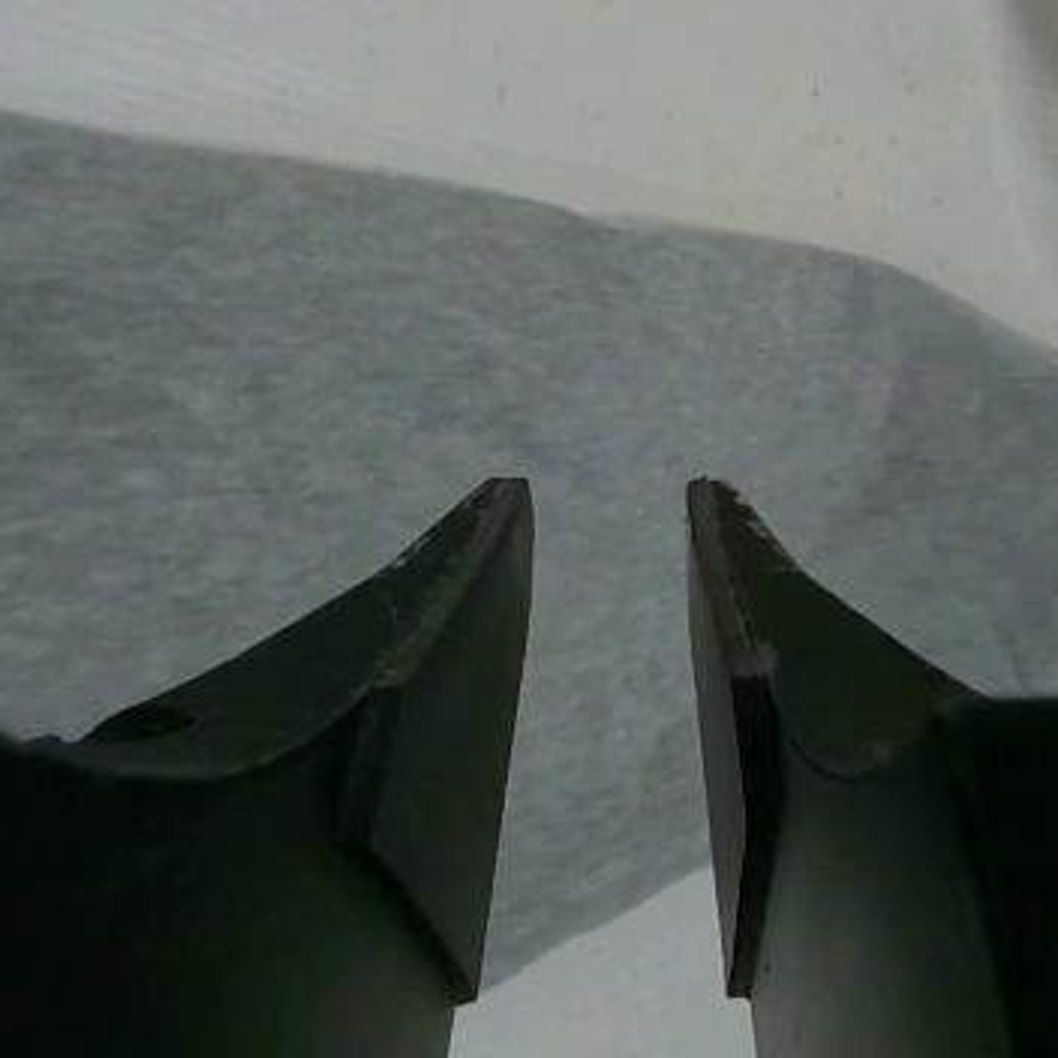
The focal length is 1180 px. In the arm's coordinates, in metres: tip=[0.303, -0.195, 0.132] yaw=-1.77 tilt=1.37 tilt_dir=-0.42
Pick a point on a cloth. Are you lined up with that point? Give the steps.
Cloth: pixel (70, 407)
Spot straight below the gripper: (190, 621)
Offset right in the image ≈ -0.029 m
Offset up in the image ≈ 0.036 m
Image right, in the arm's axes = (cos(yaw), sin(yaw)) = (cos(-1.77), sin(-1.77)) = (-0.198, -0.980)
Image up, in the arm's axes = (-sin(yaw), cos(yaw)) = (0.980, -0.198)
Move = offset right · image right + offset up · image up = -0.029 · (-0.198, -0.980) + 0.036 · (0.980, -0.198) = (0.041, 0.021) m
Target = tip + move = (0.303, -0.195) + (0.041, 0.021) = (0.344, -0.174) m
Distance to move = √(0.041² + 0.021²) = 0.046 m
Lined up (within 0.02 m)? 0.046 ≥ 0.02, so no
